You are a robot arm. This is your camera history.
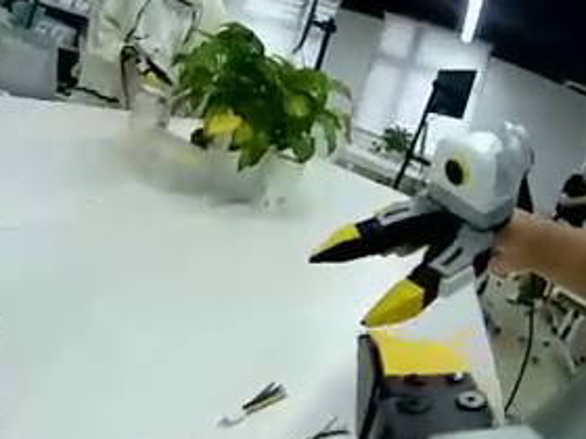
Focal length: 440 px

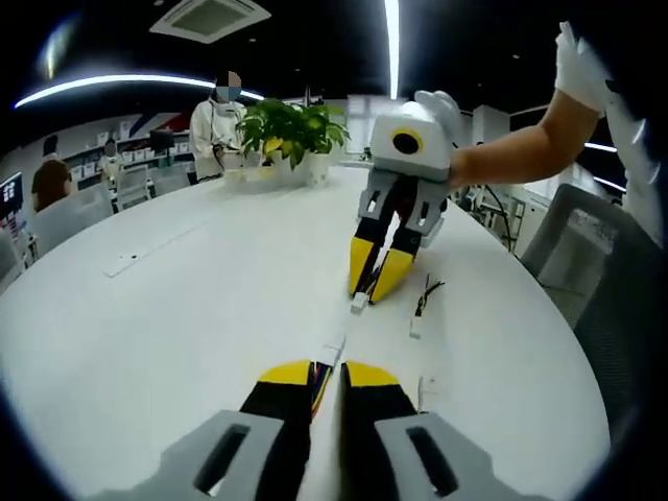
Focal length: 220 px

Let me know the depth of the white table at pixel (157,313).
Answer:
It's about 5.8 inches away.
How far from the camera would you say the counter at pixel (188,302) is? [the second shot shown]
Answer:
About 6.6 inches from the camera.
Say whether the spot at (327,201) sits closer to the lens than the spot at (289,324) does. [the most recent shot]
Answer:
no
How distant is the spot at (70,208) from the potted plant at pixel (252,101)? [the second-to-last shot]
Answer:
Approximately 15.6 inches.
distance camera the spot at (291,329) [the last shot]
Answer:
Somewhere near 6.0 inches.
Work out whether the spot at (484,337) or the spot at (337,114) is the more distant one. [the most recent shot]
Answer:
Probably the spot at (337,114).
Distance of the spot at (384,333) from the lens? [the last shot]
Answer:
Maybe 6.0 inches.
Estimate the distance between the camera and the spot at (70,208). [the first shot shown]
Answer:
I'd estimate 20.2 inches.
